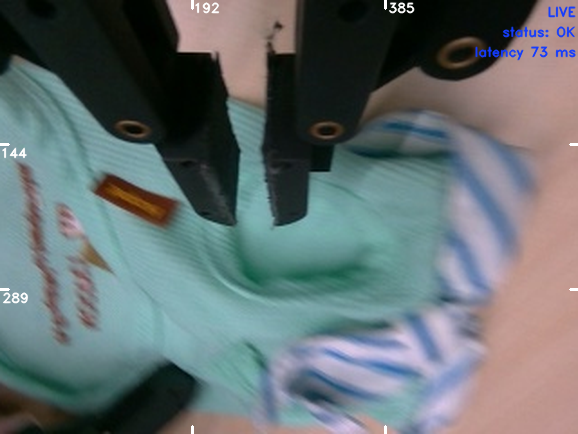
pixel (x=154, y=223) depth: 13.4 centimetres
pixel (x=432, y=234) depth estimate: 10.8 centimetres
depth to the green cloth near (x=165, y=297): 14.2 centimetres
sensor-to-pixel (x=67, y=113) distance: 13.4 centimetres
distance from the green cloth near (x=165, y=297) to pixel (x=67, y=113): 7.3 centimetres
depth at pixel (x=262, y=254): 13.8 centimetres
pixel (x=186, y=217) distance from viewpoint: 13.8 centimetres
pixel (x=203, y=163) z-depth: 7.3 centimetres
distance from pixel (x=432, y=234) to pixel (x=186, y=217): 8.1 centimetres
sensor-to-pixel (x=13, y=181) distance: 17.0 centimetres
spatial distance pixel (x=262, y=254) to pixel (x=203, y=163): 6.9 centimetres
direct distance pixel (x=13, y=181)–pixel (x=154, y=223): 8.4 centimetres
